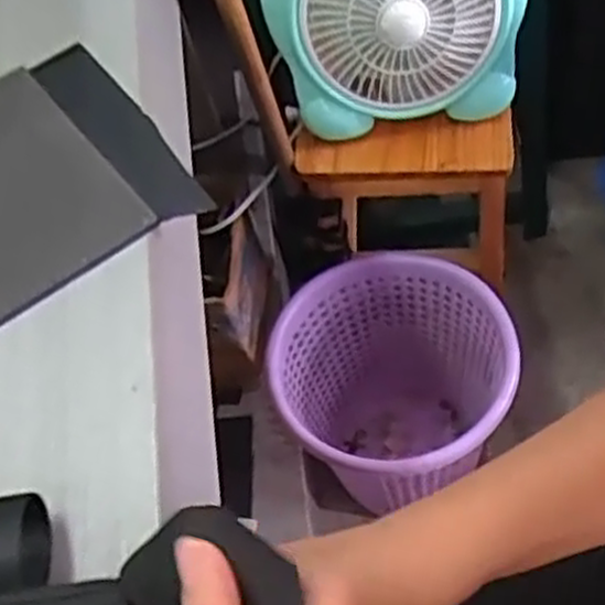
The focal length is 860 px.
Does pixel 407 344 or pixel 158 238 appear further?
pixel 407 344

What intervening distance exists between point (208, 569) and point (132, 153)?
1.087ft

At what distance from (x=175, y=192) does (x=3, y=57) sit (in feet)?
0.733

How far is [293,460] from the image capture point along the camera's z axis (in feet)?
3.210

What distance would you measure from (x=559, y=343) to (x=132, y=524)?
3.077 ft

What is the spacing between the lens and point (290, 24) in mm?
842

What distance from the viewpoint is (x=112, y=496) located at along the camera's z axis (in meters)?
0.410

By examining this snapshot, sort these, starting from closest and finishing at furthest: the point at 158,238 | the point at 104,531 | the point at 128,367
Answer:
1. the point at 104,531
2. the point at 128,367
3. the point at 158,238

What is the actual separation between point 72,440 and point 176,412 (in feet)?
0.262

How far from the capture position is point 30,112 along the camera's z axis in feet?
1.790

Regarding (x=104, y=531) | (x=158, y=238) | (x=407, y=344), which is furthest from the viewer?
(x=407, y=344)

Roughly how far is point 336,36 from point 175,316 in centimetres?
42.4

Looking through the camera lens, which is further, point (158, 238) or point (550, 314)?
point (550, 314)

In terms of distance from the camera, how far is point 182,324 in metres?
0.516

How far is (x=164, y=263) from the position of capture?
0.517 meters

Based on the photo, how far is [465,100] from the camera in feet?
2.915

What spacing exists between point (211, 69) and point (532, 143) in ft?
1.870

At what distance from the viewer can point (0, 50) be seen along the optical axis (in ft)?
2.156

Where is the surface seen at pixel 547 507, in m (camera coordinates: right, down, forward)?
(0.093, 0.078, 0.312)

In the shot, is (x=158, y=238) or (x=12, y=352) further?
(x=158, y=238)

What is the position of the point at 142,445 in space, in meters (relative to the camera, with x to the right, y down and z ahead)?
(-0.075, 0.070, 0.422)

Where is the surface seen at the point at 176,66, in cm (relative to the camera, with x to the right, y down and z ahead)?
(-9.5, -18.3, 75.0)

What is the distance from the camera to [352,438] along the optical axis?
118.3cm
